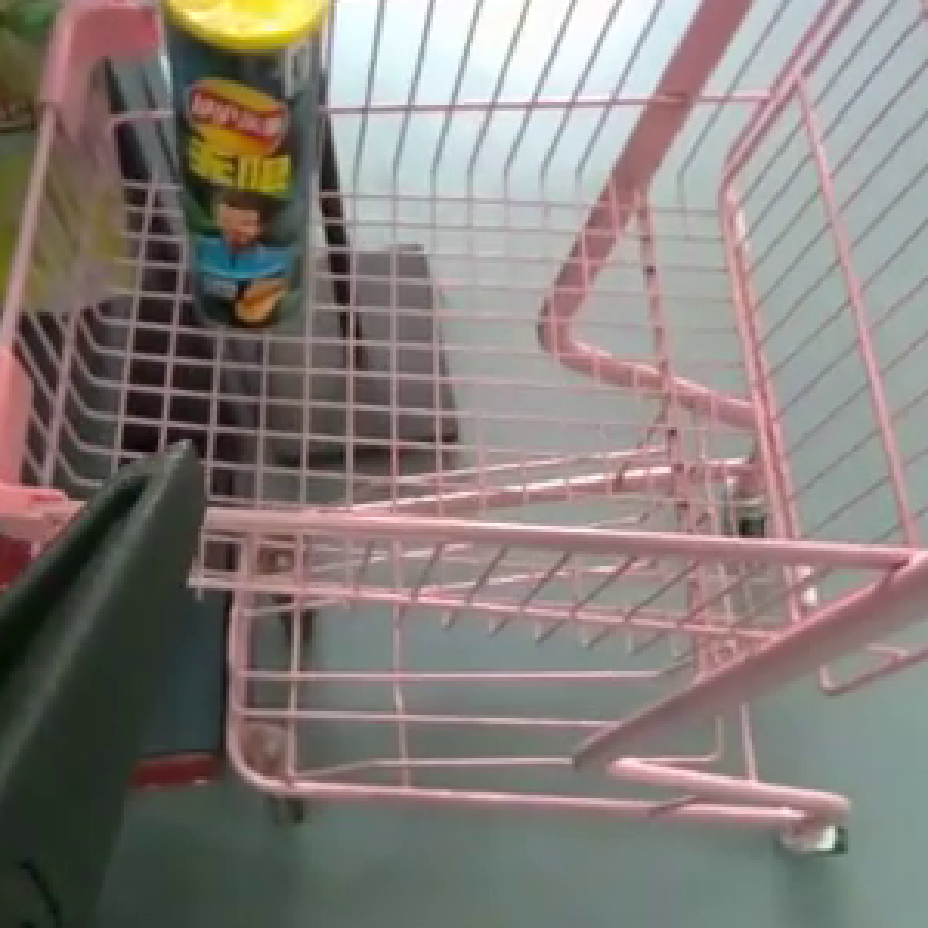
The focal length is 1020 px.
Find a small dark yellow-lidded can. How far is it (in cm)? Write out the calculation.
Position in the image: (242, 187)
Edges: (180, 143), (320, 143)
Span in the image = 320 − 180 = 140 px
True span ≈ 6.4 cm
Distance from the camera = focal length × true span / span in the image = 1020 × 6.4 / 140 = 46.6 cm
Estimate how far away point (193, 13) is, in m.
0.410
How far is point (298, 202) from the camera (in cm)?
50.9
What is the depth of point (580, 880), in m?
1.071
